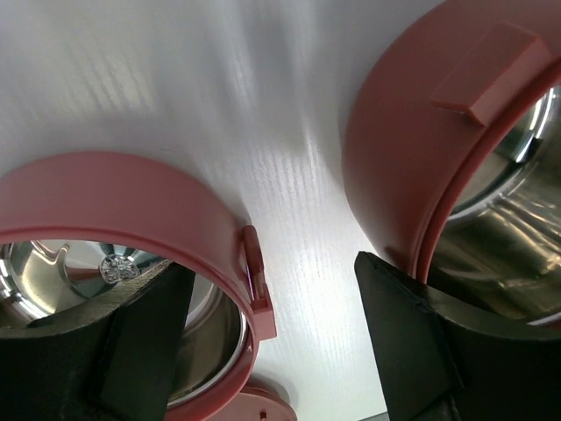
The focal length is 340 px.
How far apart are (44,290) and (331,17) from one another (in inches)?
7.81

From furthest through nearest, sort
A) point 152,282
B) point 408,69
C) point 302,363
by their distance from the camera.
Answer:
point 302,363 > point 408,69 > point 152,282

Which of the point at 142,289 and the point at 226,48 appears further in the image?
the point at 226,48

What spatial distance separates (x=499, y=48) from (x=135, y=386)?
0.131 meters

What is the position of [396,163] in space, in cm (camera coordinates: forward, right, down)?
(12.1, 4.1, -1.8)

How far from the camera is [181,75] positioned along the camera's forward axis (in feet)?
0.488

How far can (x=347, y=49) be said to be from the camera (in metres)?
0.156

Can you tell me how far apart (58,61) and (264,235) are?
129mm

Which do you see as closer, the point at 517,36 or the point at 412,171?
the point at 517,36

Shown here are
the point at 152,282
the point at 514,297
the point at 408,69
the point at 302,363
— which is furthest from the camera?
the point at 302,363

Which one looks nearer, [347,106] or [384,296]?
[384,296]

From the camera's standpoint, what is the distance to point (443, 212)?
0.102m

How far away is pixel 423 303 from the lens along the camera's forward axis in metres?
0.088

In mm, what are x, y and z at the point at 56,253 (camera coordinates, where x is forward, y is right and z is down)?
(174, -116, 20)

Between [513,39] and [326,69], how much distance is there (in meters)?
0.084

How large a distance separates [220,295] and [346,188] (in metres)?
0.098

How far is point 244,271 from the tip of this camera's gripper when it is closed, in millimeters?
29

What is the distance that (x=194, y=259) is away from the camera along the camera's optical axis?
123 mm

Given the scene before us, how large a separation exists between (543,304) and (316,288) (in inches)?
5.05

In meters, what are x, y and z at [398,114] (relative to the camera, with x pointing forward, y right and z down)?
(0.127, 0.043, -0.037)

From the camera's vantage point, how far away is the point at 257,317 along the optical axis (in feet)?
0.511

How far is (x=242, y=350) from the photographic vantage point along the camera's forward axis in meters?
0.190

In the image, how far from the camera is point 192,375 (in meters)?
0.197

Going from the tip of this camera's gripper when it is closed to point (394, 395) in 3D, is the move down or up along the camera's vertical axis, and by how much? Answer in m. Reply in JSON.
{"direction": "down", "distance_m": 0.036}

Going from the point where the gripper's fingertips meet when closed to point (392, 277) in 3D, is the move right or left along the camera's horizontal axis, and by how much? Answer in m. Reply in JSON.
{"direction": "right", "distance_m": 0.037}

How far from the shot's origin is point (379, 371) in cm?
12.0

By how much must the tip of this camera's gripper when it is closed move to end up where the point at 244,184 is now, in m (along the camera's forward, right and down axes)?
(0.035, -0.018, -0.035)
